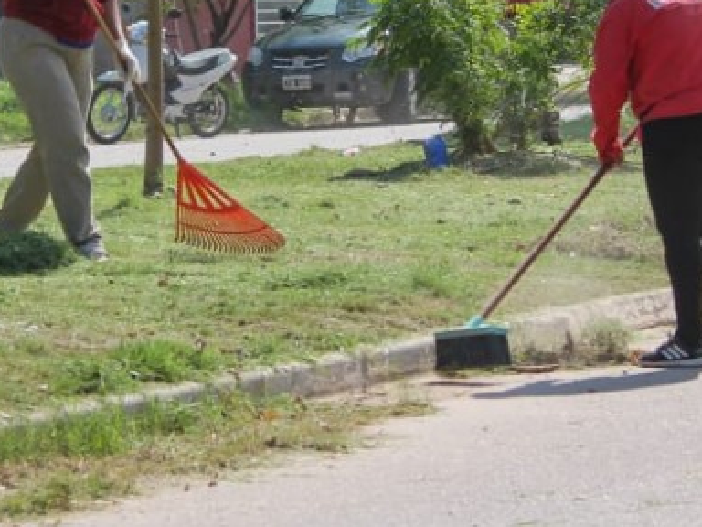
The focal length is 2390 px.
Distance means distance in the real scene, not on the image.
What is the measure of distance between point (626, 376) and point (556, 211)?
14.1 ft

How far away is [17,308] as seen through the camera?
31.9 ft

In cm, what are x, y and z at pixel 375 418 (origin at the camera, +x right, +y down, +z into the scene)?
(9, 57, 883)

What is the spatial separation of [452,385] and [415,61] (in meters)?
7.18

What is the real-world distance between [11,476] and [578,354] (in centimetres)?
345

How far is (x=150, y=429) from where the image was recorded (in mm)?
8402

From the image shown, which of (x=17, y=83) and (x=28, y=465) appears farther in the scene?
(x=17, y=83)

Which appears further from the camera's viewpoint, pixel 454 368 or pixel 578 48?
pixel 578 48

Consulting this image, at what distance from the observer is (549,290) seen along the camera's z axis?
11.4 m

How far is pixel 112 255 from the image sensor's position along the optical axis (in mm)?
11570

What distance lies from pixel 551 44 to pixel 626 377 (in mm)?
7528

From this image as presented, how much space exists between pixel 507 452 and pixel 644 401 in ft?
3.76

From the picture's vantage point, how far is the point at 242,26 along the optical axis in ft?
110

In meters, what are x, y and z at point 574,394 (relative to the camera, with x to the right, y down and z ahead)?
(0.86, 0.50, 9.29)

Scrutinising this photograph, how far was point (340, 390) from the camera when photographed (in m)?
9.49

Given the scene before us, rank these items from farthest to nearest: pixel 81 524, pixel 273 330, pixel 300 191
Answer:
1. pixel 300 191
2. pixel 273 330
3. pixel 81 524

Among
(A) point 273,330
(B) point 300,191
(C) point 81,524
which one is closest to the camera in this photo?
(C) point 81,524

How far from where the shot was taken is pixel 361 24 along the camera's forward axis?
23.0 metres

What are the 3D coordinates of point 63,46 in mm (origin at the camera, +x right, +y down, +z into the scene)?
(-1329, -999, 10950)

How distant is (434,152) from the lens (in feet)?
54.9

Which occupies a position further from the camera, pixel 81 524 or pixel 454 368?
pixel 454 368

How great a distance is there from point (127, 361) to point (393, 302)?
199 centimetres

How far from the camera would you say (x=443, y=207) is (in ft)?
46.2
